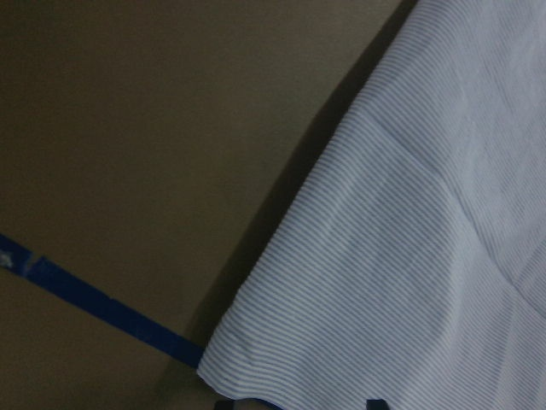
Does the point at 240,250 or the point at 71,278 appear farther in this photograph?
the point at 240,250

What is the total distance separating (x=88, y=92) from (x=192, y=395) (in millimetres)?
141

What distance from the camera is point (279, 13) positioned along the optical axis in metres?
0.175

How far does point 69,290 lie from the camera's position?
157 millimetres

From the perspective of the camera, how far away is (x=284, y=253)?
0.611ft

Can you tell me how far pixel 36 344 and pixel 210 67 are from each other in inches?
5.15

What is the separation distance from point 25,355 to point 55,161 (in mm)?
77

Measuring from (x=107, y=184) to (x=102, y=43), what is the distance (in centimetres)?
5.2

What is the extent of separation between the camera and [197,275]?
0.180 meters

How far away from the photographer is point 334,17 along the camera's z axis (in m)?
0.189

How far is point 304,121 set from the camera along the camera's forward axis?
7.54 inches

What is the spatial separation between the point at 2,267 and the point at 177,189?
0.070 m

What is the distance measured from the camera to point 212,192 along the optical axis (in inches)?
6.95

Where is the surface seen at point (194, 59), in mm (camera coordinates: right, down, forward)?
(-32, -60, 162)

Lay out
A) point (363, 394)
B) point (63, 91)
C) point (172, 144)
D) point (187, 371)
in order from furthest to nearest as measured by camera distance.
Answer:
1. point (363, 394)
2. point (187, 371)
3. point (172, 144)
4. point (63, 91)

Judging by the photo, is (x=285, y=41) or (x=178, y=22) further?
(x=285, y=41)

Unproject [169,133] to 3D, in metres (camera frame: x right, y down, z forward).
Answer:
(-0.043, -0.030, 0.163)

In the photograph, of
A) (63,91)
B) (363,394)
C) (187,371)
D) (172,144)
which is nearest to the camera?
(63,91)

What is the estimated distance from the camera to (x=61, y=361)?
161mm

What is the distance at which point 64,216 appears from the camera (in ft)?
0.496

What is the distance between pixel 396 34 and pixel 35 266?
0.199 metres

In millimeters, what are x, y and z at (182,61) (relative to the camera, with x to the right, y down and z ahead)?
(-37, -59, 160)

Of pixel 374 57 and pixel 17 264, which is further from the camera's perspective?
pixel 374 57
